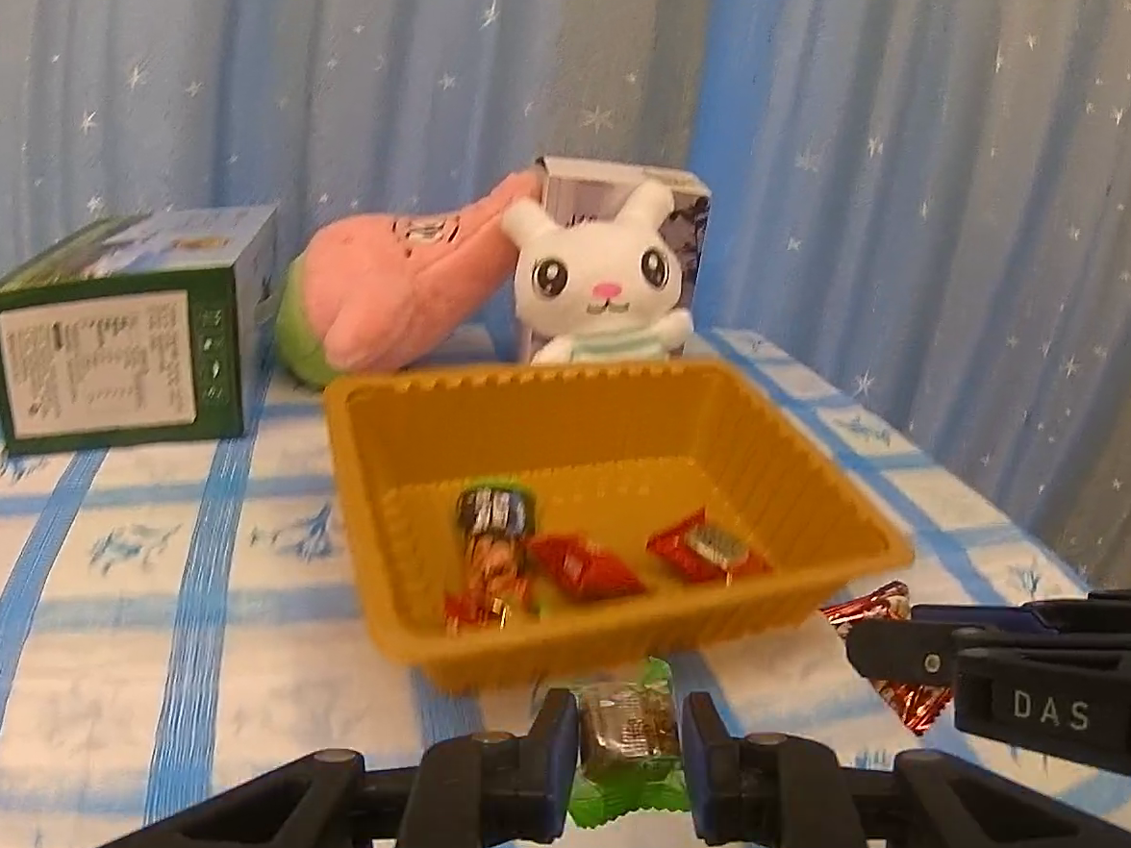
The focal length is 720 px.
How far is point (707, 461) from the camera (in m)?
0.491
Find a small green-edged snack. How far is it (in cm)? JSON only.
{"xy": [633, 763], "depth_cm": 13.1}
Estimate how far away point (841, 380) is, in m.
0.874
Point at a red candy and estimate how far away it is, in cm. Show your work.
Pixel: (580, 568)
Edge pixels: (562, 590), (604, 548)
Apparent span = √((604 − 562)² + (590 − 548)²) = 59 px
True span ≈ 3.0 cm
Depth = focal length × true span / apparent span = 720 × 3.0 / 59 = 36.6 cm
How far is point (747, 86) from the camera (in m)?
0.692
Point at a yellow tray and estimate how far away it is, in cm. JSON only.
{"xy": [622, 451], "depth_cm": 48.0}
